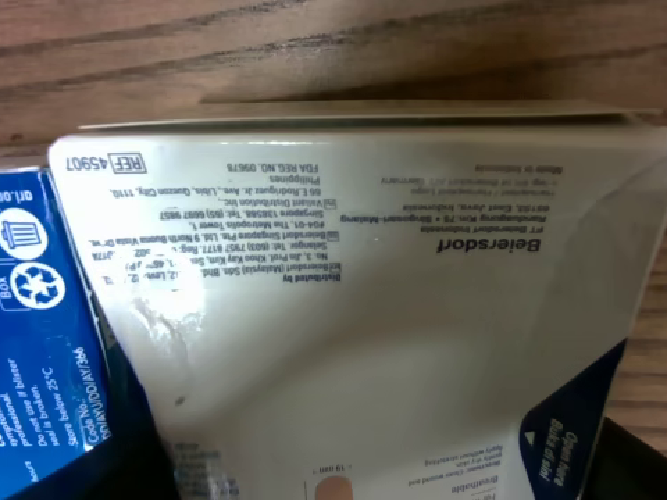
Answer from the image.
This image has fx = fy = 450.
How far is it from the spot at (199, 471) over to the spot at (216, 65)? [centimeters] around 7.6 centimeters
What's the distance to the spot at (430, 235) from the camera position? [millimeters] around 59 millimeters
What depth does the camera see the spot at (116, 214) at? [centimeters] around 6.3 centimeters
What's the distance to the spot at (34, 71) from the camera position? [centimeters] around 10.0 centimeters
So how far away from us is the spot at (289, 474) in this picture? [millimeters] around 78 millimeters
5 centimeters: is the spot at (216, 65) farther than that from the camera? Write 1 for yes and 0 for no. 1
